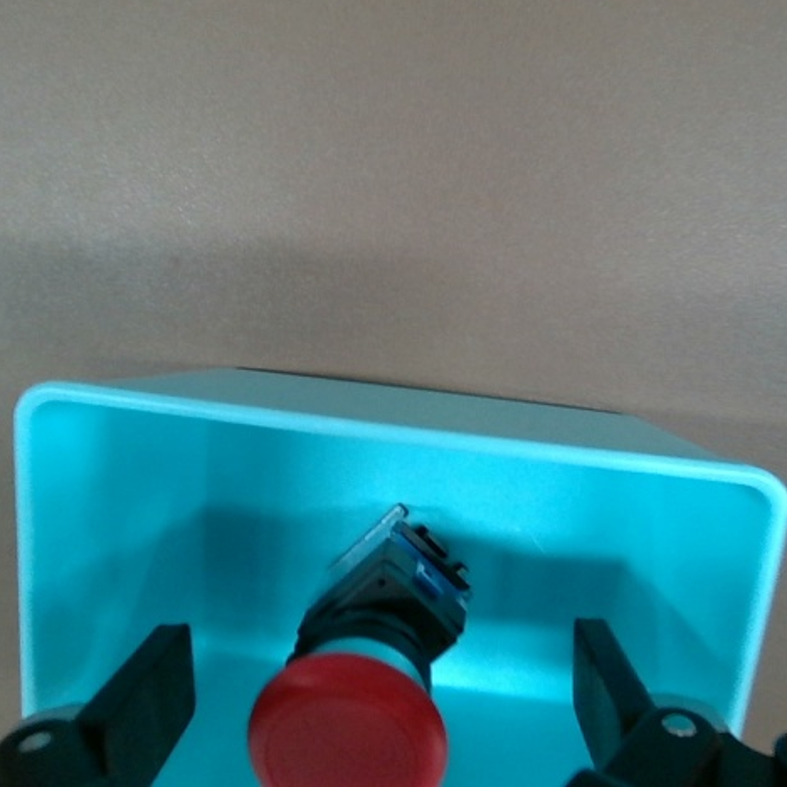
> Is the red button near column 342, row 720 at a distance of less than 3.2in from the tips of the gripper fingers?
yes
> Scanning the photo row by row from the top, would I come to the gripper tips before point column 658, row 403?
no
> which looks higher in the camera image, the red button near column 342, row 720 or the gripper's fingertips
the gripper's fingertips
